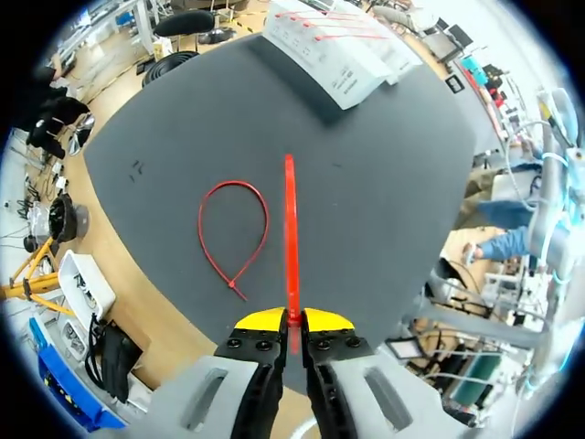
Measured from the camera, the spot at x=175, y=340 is 89.4 centimeters away.
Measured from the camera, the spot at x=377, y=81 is 23.2 centimeters away.
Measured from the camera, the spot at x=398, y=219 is 33.6 centimeters away.
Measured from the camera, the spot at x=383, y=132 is 33.7 centimeters away.
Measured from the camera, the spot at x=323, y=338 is 6.8 centimeters away.
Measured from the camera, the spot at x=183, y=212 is 23.1 centimeters away.
